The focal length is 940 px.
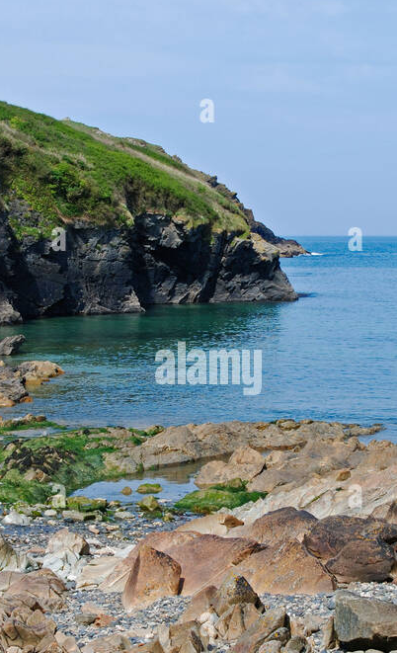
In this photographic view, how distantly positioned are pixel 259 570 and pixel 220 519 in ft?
21.0

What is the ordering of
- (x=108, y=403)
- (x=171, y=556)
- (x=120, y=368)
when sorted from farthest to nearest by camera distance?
(x=120, y=368), (x=108, y=403), (x=171, y=556)

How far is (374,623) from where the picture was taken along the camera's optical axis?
45.4 feet

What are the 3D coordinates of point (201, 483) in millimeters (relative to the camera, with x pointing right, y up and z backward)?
(121, -5450, -32129)

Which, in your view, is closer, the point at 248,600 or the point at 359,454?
the point at 248,600

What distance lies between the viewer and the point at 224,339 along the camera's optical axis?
75.8 meters

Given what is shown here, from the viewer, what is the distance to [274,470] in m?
32.2

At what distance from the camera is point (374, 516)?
2137 cm

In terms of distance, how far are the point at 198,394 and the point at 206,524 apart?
2652 centimetres

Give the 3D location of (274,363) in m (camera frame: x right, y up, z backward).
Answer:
(5.19, -2.55, -64.25)

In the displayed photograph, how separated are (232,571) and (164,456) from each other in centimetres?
1701

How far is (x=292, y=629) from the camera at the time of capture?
579 inches

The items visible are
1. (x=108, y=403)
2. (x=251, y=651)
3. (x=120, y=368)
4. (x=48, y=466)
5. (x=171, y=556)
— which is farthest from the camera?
(x=120, y=368)

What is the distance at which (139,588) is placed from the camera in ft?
60.5

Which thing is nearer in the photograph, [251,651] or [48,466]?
[251,651]

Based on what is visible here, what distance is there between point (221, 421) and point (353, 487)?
18.0 metres

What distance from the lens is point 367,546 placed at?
17.8m

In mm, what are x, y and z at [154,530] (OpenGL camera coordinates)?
(-1267, -5889, -26577)

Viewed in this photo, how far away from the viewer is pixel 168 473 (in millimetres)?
34184

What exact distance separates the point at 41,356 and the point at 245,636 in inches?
1969

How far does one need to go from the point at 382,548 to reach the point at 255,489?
44.1 feet

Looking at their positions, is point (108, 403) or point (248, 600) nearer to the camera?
point (248, 600)

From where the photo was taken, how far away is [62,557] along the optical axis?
855 inches
